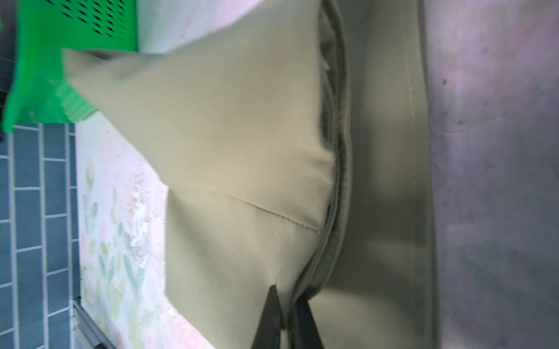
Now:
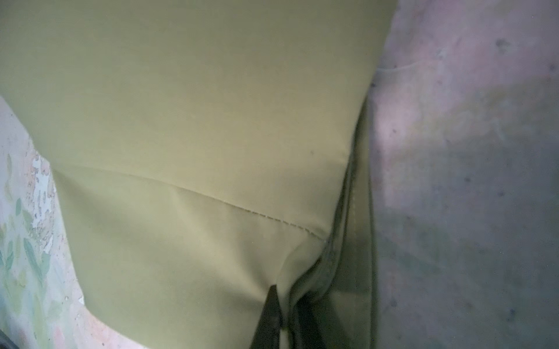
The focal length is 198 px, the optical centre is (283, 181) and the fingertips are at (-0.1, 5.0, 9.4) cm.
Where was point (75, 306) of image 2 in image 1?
[165, 315]
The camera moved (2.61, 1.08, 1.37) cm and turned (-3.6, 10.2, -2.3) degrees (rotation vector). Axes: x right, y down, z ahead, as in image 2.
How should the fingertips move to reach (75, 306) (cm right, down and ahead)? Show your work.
Same point in image 1: (165, 315)
Lens distortion: small
With the camera's turn undone = (165, 315) rotated by (3.6, -10.2, 2.3) degrees = (112, 308)
Shift in x = 112 − 75 = 37 px
Pixels from centre = 112 − 283 = -171 px
Depth = (focal length × move right − pixels from centre × move ahead) ÷ shift = (198 × 2.61 − (-171) × 1.37) ÷ 37 = (516.78 − (-234.27)) ÷ 37 = 751.05 ÷ 37 = 20.3 cm
Right of the camera ≈ -21.5 cm
Down from the camera ≈ 11.9 cm
Offset = (right, down, depth) − fingertips = (-21.5, 11.9, 20.3) − (-0.1, 5.0, 9.4) = (-21.4, 6.9, 10.9) cm
Between the fingers? no
